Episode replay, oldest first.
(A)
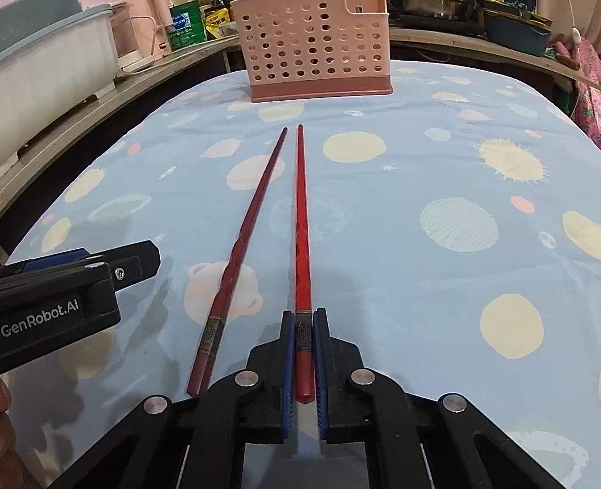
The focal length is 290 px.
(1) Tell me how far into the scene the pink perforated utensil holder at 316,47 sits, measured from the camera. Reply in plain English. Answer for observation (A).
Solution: Somewhere near 29.1 cm.
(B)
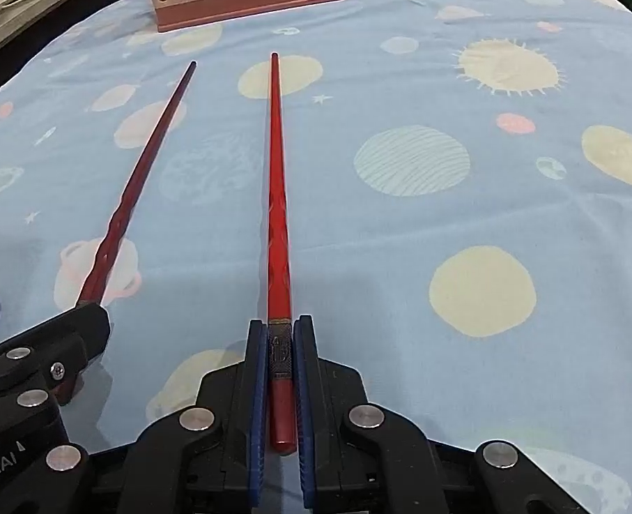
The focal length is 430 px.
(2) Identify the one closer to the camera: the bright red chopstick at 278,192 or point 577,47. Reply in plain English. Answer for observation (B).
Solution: The closer one is the bright red chopstick at 278,192.
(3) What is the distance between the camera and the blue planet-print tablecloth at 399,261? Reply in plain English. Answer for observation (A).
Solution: It's 14.6 cm away.
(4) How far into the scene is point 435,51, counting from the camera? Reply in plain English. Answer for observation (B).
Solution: Approximately 23.8 cm.
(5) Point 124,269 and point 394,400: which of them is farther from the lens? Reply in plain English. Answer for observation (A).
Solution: Point 124,269 is further away.
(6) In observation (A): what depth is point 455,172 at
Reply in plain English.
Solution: 19.1 cm or so.
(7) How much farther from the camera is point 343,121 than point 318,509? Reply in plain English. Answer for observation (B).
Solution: The gap is 13.7 cm.
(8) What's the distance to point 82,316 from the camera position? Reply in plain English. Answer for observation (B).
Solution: Somewhere near 12.6 cm.
